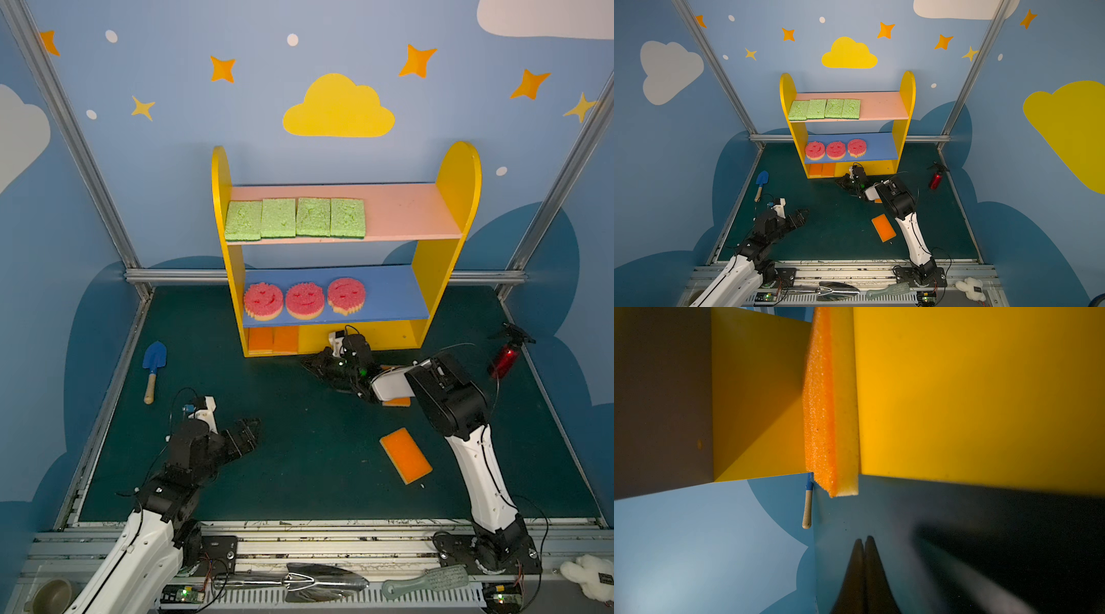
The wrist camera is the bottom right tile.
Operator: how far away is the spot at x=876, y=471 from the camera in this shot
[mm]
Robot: 87 mm or so.
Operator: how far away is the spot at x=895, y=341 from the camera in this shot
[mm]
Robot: 61 mm or so.
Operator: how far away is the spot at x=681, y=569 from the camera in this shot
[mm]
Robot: 474 mm or so.
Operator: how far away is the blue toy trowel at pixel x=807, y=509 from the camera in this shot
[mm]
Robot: 449 mm or so.
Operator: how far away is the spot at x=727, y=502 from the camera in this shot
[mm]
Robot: 516 mm or so.
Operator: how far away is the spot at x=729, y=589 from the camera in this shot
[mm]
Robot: 513 mm or so.
